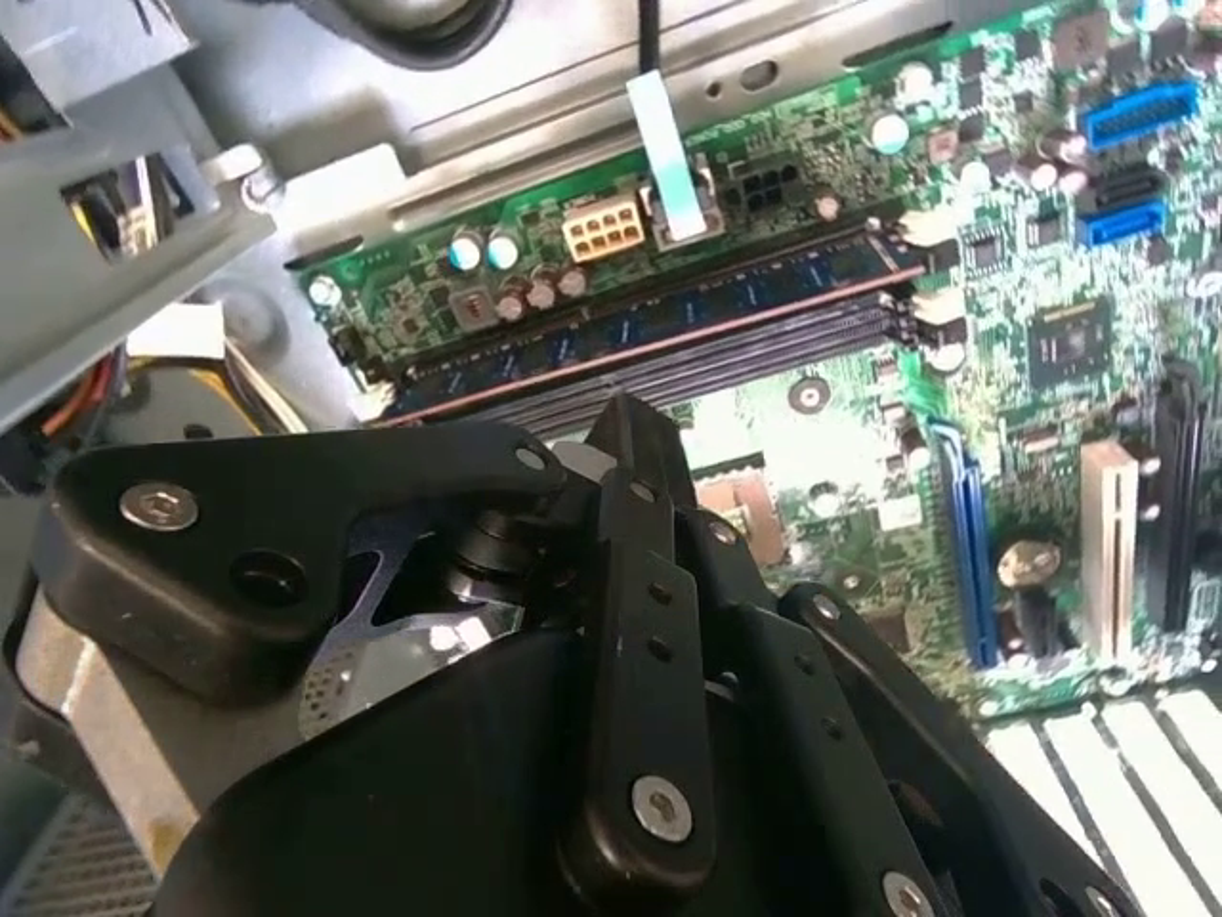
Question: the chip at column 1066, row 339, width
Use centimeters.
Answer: 2.2 centimetres

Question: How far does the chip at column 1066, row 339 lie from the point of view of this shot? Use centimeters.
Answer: 20.8 centimetres

